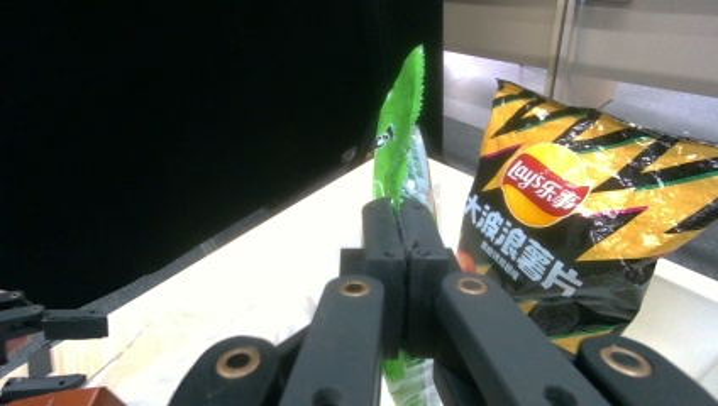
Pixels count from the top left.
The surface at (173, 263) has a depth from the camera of 4 feet.
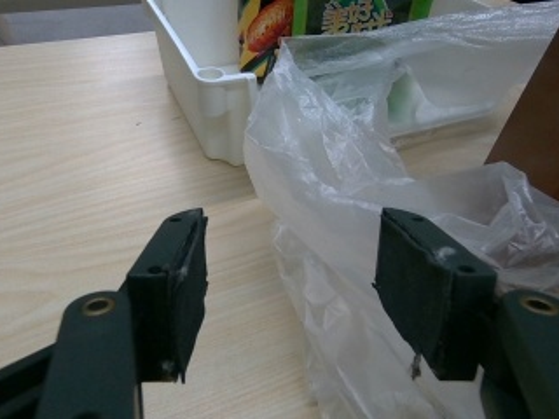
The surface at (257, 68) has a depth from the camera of 1 foot.
